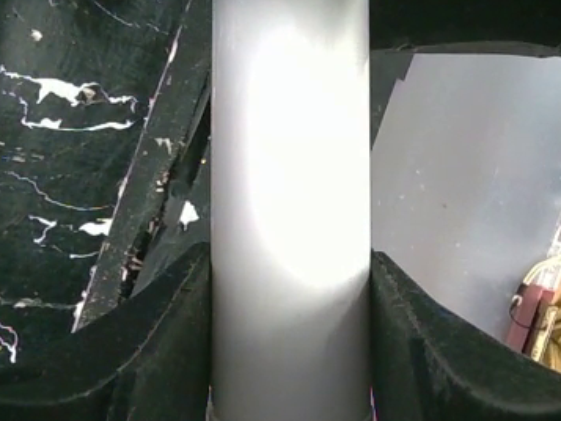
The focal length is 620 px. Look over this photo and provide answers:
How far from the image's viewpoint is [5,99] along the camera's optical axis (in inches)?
8.07

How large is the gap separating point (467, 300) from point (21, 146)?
0.42 meters

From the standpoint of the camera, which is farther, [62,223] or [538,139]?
[538,139]

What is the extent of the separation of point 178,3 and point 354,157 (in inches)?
5.94

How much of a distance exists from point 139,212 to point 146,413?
19.4 centimetres

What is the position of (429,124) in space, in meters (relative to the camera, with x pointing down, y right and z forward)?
(-0.057, 0.099, 0.403)

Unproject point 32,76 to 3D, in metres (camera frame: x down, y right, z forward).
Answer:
(-0.046, -0.084, 0.209)

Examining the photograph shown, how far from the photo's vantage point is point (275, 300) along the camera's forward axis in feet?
0.38

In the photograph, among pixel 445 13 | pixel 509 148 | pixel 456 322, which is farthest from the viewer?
pixel 509 148

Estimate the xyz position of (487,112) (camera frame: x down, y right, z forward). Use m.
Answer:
(-0.075, 0.158, 0.461)

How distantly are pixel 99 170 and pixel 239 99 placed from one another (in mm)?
138

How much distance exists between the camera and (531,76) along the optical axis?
502 millimetres

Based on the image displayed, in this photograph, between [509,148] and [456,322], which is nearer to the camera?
[456,322]

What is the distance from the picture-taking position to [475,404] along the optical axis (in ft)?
0.18

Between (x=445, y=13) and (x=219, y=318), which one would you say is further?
(x=445, y=13)

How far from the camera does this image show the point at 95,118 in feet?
0.76

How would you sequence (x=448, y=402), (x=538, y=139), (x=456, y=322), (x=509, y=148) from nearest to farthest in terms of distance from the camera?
1. (x=448, y=402)
2. (x=456, y=322)
3. (x=509, y=148)
4. (x=538, y=139)

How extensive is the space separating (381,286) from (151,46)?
0.526ft

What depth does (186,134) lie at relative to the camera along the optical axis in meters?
0.27

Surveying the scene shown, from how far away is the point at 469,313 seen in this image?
543 mm

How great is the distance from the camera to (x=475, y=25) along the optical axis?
14.8 centimetres

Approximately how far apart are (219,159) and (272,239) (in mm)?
19

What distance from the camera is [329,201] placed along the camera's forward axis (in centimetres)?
11.7
